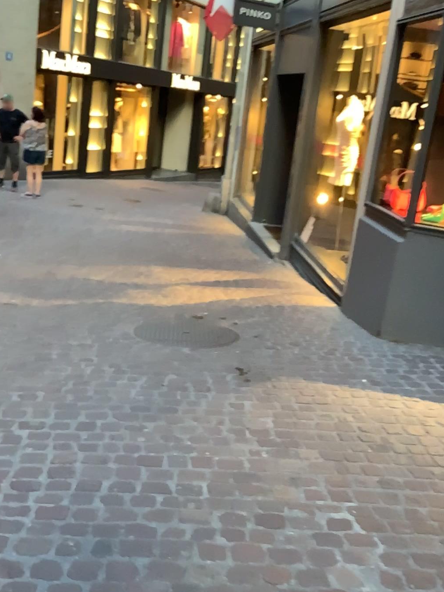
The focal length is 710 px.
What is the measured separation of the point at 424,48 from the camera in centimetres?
460

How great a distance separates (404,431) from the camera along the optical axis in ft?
10.7

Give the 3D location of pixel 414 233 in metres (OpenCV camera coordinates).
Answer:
(1.33, -0.43, 4.82)

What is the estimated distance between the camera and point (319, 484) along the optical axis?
2.66m

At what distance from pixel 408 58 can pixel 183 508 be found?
145 inches

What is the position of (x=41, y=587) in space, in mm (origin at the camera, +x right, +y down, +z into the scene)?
(-480, 774, 1943)

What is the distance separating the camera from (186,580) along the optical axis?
2.02 meters

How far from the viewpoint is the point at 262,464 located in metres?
2.79

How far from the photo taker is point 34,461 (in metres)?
2.67

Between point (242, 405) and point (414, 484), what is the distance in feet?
3.18

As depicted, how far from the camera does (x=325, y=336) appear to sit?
4.87 meters

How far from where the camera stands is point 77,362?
3.86 meters

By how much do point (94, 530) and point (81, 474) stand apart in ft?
1.26

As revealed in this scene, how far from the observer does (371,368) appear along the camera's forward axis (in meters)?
4.21

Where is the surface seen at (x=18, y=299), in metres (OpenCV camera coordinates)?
(-1.43, 0.02, 5.01)
